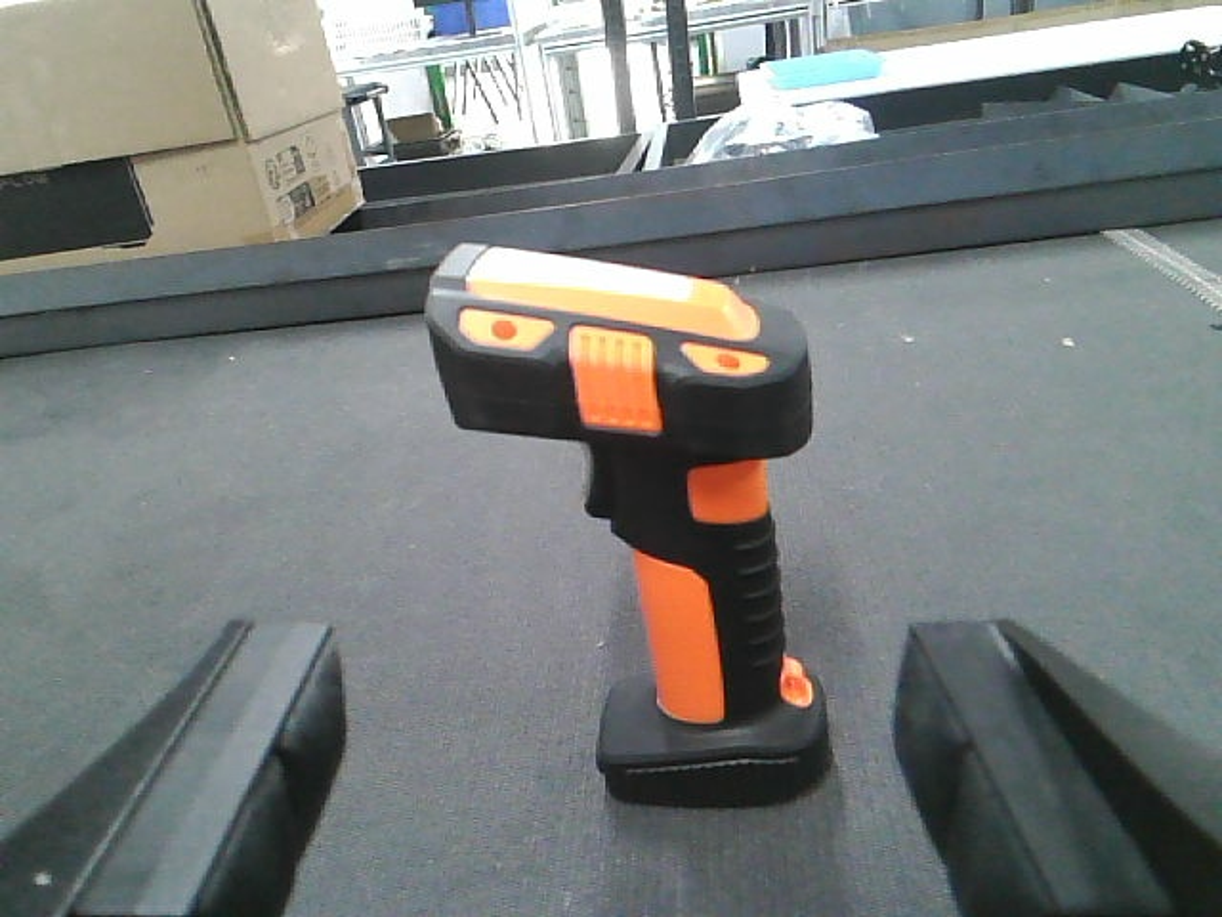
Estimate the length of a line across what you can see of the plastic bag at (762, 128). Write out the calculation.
Real size ≈ 26.9 cm
Opposite edges: (704, 136), (868, 114)
Size in pixels = √((868 - 704)² + (136 - 114)²) = 165 px
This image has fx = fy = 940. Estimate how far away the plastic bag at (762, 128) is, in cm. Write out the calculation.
Distance from the camera = focal length · real size / size in pixels = 940 · 26.9 / 165 = 153.2 cm
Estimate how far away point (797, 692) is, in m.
0.32
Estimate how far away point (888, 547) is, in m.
0.44
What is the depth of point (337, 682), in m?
0.11
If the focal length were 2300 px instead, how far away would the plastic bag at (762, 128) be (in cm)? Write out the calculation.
Distance from the camera = focal length · real size / size in pixels = 2300 · 26.9 / 165 = 375.0 cm
